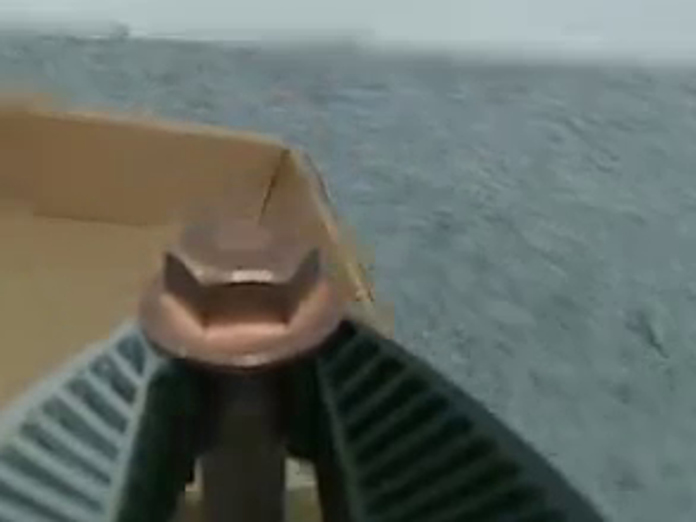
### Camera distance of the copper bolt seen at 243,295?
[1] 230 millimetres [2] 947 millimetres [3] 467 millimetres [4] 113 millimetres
4

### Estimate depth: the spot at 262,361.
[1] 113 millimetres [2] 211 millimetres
1

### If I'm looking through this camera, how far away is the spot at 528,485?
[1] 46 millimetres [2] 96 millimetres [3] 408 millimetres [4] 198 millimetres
2

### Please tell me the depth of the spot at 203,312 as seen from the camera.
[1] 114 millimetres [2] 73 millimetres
1

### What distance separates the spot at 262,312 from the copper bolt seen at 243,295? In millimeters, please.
3 millimetres

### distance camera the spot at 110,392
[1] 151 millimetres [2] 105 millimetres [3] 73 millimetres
2

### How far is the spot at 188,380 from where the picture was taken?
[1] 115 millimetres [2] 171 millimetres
1

